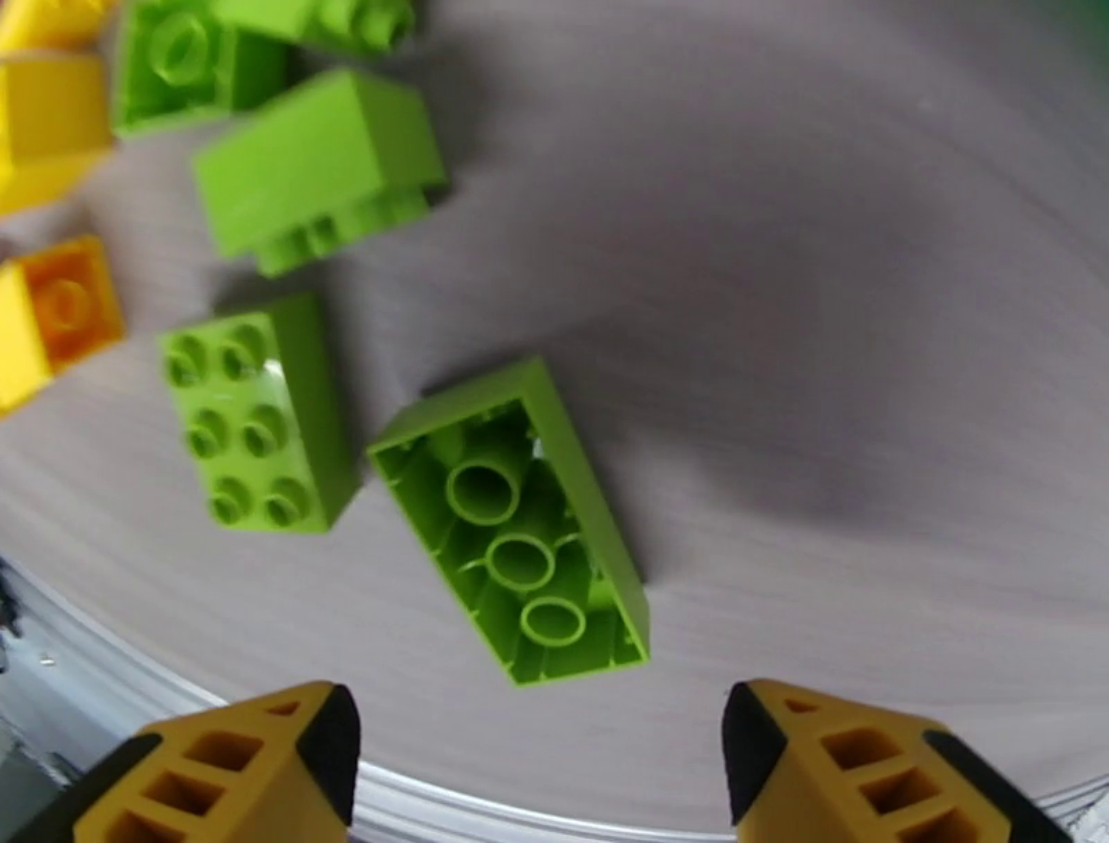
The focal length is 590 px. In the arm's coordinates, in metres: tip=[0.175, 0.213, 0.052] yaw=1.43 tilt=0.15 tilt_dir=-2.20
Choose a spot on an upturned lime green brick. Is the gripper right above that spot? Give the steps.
Upturned lime green brick: pixel (513, 542)
Spot straight below the gripper: (579, 627)
Gap right in the picture ~ -0.014 m
Gap up in the picture ~ 0.017 m
Picture right, in the arm's axes = (cos(yaw), sin(yaw)) = (cos(1.43), sin(1.43)) = (0.140, 0.990)
Picture up, in the arm's axes = (-sin(yaw), cos(yaw)) = (-0.990, 0.140)
Move = gap right * picture right + gap up * picture up = -0.014 * (0.140, 0.990) + 0.017 * (-0.990, 0.140) = (-0.019, -0.011) m
Goal = tip + move = (0.175, 0.213) + (-0.019, -0.011) = (0.156, 0.202) m
Length of the move = sqrt((-0.019)**2 + (-0.011)**2) = 0.022 m
Lined up (within 0.02 m)? 0.022 >= 0.02, so no
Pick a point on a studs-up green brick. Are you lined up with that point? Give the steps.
Studs-up green brick: pixel (258, 416)
Spot straight below the gripper: (579, 627)
Gap right in the picture ~ -0.062 m
Gap up in the picture ~ 0.043 m
Picture right, in the arm's axes = (cos(yaw), sin(yaw)) = (cos(1.43), sin(1.43)) = (0.140, 0.990)
Picture up, in the arm's axes = (-sin(yaw), cos(yaw)) = (-0.990, 0.140)
Move = gap right * picture right + gap up * picture up = -0.062 * (0.140, 0.990) + 0.043 * (-0.990, 0.140) = (-0.051, -0.055) m
Goal = tip + move = (0.175, 0.213) + (-0.051, -0.055) = (0.124, 0.158) m
Length of the move = sqrt((-0.051)**2 + (-0.055)**2) = 0.075 m
Lined up (within 0.02 m)? 0.075 >= 0.02, so no
